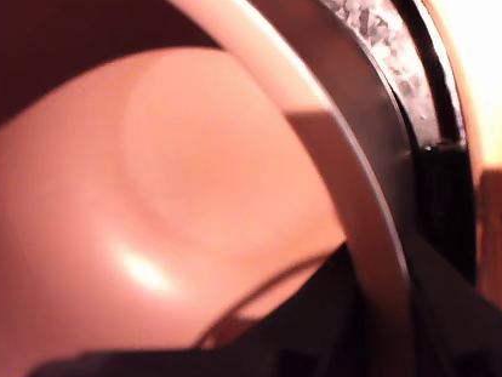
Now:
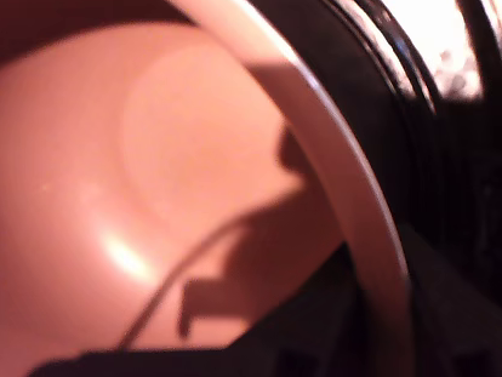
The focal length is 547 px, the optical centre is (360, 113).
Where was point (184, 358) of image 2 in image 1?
on the gripper
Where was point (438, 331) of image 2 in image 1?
on the gripper
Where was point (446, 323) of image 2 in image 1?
on the gripper
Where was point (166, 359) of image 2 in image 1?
on the gripper
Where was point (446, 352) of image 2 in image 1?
on the gripper
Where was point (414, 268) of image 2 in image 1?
on the gripper
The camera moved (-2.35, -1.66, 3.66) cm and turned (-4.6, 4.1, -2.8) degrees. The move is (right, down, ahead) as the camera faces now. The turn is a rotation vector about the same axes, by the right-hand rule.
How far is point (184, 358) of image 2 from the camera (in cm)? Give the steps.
Same point in image 1: it moves with the camera, so can't triangulate
Depth by eye: about 5.8 cm
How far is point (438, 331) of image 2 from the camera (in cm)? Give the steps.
Same point in image 1: it moves with the camera, so can't triangulate
Depth by eye: about 8.4 cm
